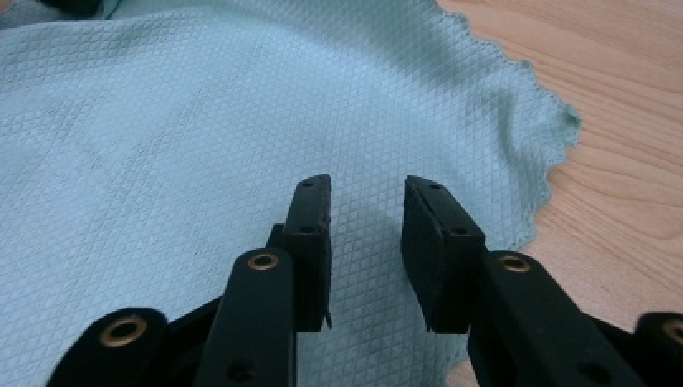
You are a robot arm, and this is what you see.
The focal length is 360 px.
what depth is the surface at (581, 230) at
11.5 centimeters
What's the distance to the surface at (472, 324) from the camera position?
7.2 centimeters
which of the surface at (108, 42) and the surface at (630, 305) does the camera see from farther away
the surface at (108, 42)
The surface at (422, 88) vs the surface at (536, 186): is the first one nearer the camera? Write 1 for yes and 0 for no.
0
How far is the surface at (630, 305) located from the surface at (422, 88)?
9.5 centimeters
